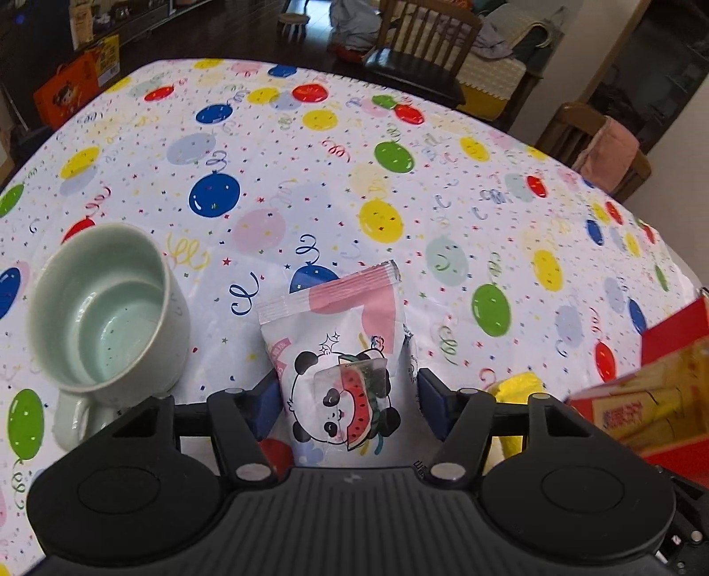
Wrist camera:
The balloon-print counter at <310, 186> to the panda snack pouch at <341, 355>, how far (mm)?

186 mm

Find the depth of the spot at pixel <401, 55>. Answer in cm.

127.5 cm

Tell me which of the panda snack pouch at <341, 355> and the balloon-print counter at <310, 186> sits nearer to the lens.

The panda snack pouch

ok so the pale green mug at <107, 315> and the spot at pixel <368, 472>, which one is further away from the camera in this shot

The pale green mug at <107, 315>

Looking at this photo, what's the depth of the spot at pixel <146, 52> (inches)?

66.4 in

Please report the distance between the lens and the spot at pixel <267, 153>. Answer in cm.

28.6 cm

